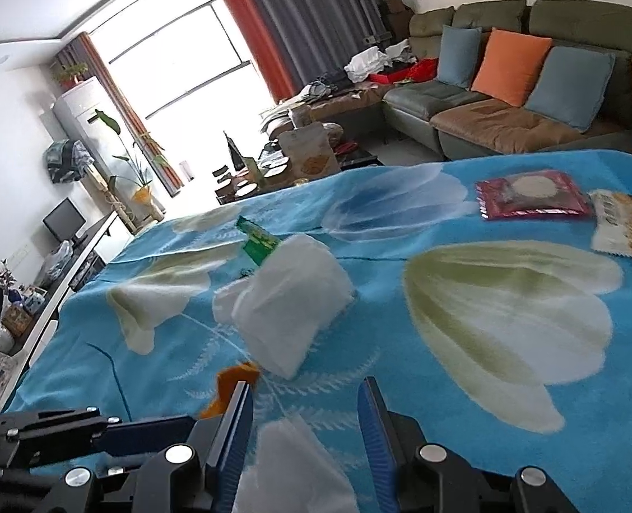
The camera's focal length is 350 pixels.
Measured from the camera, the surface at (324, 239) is 24.1 cm away.
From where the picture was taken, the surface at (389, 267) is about 19.3 cm away.
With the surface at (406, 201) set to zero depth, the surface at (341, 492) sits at -14.0 cm.
